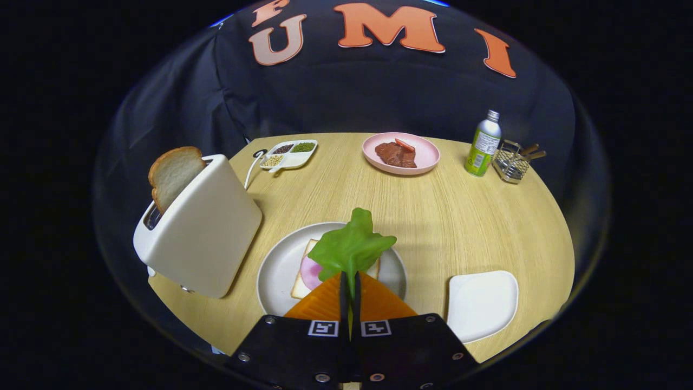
Would you say the point at x=254, y=147 lies more than 140 cm from where the camera is?
Options: Yes | No
No

Camera-to-point at x=315, y=117 range?
Options: 68.6 cm | 143.3 cm
68.6 cm

Tell which is farther away: the point at x=368, y=159 or the point at x=389, y=200.
Options: the point at x=389, y=200 | the point at x=368, y=159
the point at x=368, y=159

Distance from camera: which is greater, the point at x=327, y=143 or the point at x=252, y=109?
Options: the point at x=327, y=143 | the point at x=252, y=109
the point at x=252, y=109

What is the distance between the camera and the point at x=265, y=194?
Options: 20.3 cm | 11.1 cm | 37.4 cm
37.4 cm

I need the actual distance from the point at x=265, y=194 to the point at x=252, y=109, not the on-screen one.
Options: 124.7 cm | 72.4 cm
72.4 cm

